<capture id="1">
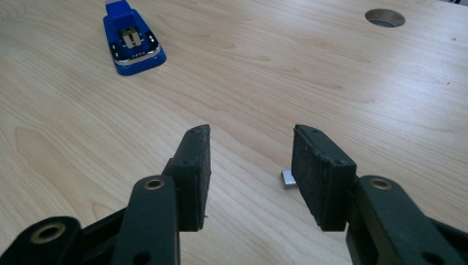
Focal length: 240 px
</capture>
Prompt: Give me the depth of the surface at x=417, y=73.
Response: roughly 9.7in

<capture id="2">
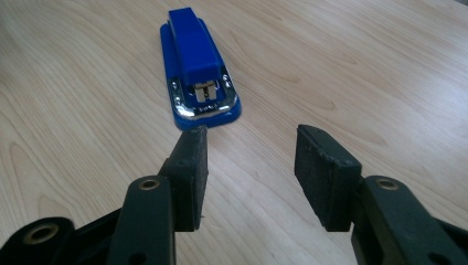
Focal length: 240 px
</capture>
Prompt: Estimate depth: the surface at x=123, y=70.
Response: roughly 9.3in

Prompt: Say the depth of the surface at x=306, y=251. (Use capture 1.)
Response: roughly 6.0in

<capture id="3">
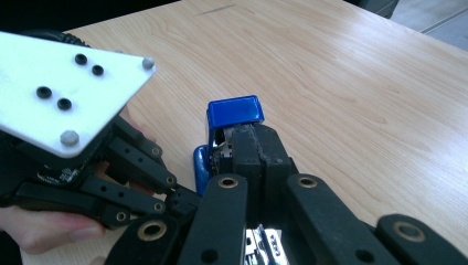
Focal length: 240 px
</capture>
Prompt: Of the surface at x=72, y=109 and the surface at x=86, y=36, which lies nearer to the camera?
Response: the surface at x=72, y=109

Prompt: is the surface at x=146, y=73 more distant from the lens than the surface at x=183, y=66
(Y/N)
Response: N

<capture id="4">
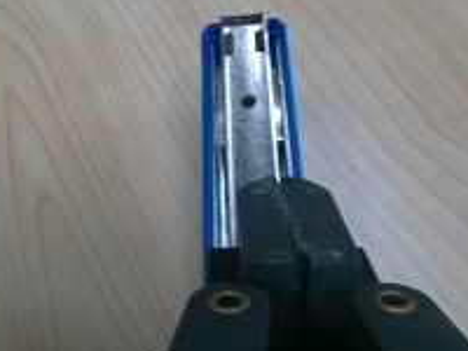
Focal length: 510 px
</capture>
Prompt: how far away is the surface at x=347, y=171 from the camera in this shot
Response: roughly 6.5in

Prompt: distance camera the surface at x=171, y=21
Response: roughly 8.2in

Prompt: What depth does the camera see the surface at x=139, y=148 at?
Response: roughly 7.0in

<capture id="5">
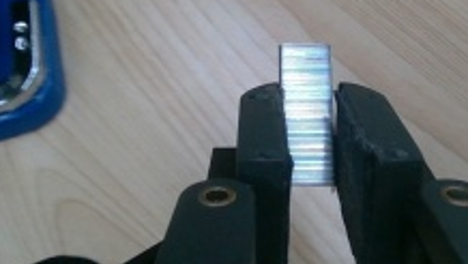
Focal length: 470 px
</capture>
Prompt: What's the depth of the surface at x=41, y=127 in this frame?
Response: roughly 7.1in

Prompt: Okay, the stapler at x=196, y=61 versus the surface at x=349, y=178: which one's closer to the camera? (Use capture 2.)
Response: the surface at x=349, y=178

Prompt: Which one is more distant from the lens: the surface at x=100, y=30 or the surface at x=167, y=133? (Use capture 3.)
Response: the surface at x=100, y=30

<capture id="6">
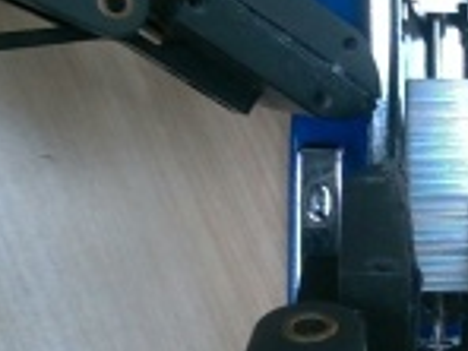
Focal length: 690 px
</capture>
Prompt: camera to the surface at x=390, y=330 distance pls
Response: roughly 2.7in

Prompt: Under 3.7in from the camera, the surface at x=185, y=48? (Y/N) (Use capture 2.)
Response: N

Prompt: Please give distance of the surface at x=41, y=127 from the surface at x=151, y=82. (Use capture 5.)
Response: roughly 1.7in

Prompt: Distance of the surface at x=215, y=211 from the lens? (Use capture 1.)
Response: roughly 6.8in

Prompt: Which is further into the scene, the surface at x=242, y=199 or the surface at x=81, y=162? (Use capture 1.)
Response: the surface at x=81, y=162

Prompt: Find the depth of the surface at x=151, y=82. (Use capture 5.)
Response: roughly 7.2in

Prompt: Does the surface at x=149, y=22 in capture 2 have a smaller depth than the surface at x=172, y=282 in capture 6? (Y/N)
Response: N

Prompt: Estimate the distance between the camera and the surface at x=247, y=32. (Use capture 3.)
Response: roughly 15.6in

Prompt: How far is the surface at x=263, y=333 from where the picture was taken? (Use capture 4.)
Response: roughly 2.5in

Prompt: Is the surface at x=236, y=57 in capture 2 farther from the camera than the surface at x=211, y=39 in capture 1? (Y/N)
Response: N

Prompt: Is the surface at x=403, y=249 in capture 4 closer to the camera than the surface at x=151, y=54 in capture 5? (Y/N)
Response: Y

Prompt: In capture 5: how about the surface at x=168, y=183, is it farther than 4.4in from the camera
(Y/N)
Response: Y

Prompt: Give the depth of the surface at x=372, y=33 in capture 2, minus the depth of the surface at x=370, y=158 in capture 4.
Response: 3.8in

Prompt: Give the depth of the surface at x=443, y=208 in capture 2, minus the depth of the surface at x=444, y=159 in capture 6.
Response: 2.8in

